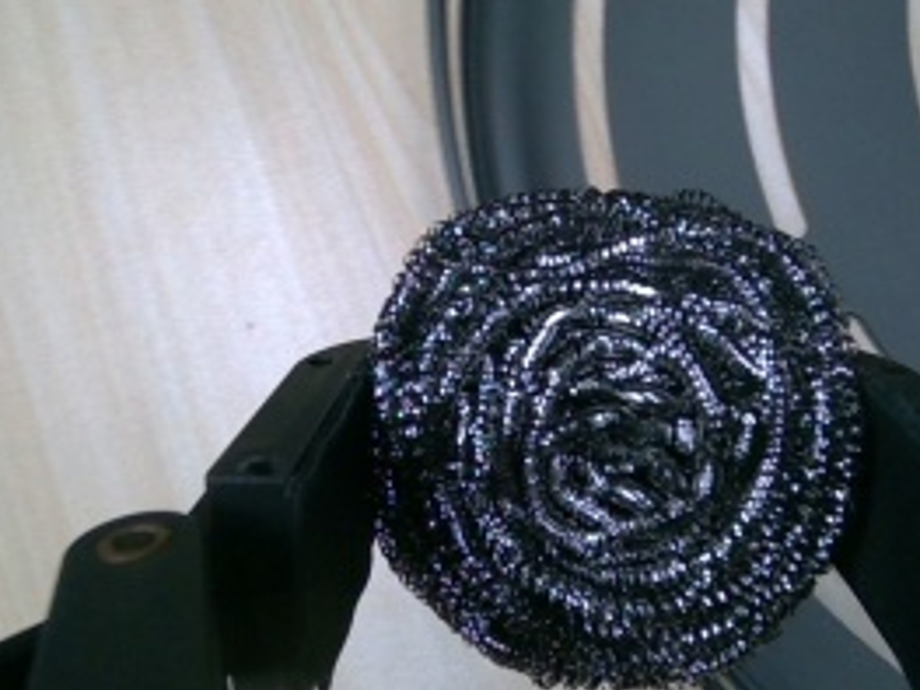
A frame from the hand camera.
| the round steel scourer width, estimated | 46 mm |
